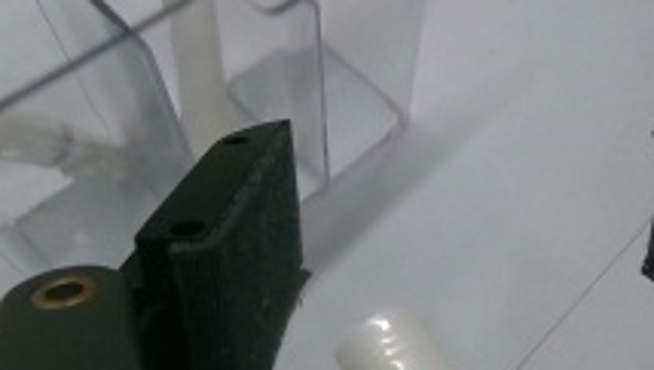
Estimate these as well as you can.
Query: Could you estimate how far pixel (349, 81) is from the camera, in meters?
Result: Somewhere near 0.190 m.
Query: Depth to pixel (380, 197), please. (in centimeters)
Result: 22.3 cm, roughly.
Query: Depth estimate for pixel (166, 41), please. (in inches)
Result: Pixel (166, 41) sits about 5.2 in away.
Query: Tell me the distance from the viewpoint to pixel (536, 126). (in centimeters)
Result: Estimated at 23.7 cm.
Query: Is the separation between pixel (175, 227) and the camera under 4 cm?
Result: no
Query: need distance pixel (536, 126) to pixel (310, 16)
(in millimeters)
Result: roughly 114 mm
